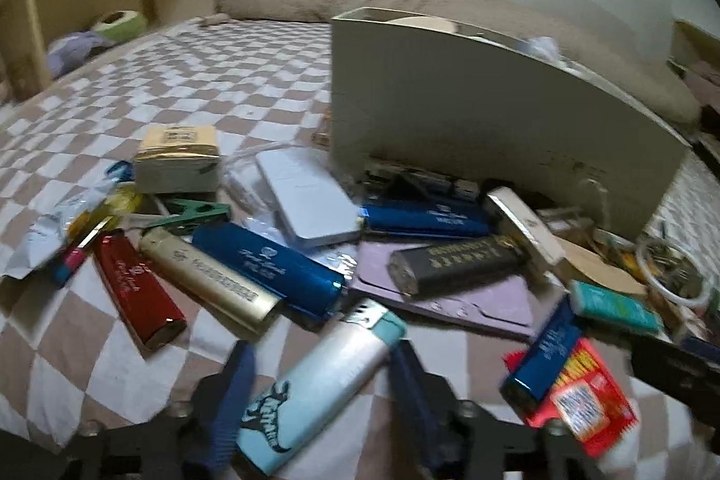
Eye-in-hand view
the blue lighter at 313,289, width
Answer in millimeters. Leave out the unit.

20

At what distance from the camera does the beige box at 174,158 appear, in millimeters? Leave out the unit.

159

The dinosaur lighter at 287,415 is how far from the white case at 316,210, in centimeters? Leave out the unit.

10.0

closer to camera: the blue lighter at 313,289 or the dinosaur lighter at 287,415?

dinosaur lighter

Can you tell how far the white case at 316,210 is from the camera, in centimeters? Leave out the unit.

16.0

